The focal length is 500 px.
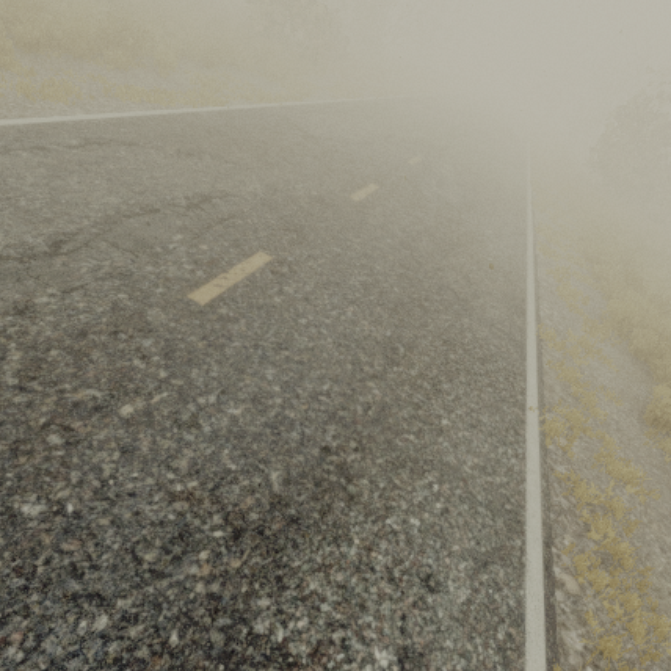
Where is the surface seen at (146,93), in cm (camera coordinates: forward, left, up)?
(1013, 337, 442)

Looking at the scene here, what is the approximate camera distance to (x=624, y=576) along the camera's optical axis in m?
4.12

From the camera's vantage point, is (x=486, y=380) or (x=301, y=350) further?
(x=486, y=380)

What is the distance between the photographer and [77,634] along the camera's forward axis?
2413 mm

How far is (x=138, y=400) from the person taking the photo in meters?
3.69

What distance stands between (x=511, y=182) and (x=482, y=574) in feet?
55.4

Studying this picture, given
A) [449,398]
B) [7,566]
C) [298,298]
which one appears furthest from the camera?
[298,298]

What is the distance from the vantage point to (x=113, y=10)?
46.8ft

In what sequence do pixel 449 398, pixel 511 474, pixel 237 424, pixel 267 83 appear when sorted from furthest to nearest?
1. pixel 267 83
2. pixel 449 398
3. pixel 511 474
4. pixel 237 424

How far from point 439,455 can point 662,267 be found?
15247 millimetres

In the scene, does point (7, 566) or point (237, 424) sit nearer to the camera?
point (7, 566)

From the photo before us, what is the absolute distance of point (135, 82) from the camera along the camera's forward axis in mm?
10938

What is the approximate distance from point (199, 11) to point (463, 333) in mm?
20076

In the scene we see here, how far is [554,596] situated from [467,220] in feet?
29.1

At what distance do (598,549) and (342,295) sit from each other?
12.5 ft

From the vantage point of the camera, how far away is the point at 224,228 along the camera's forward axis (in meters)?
6.37

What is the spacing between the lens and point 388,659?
2.74m

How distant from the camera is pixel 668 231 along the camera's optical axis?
25.3 meters

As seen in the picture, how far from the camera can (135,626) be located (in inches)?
98.6

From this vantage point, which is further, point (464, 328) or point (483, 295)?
point (483, 295)

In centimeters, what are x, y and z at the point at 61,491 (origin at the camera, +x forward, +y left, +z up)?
(297, 149, -88)

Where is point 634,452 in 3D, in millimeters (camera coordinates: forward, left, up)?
(5936, -3868, -1505)

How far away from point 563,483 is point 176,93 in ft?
35.5
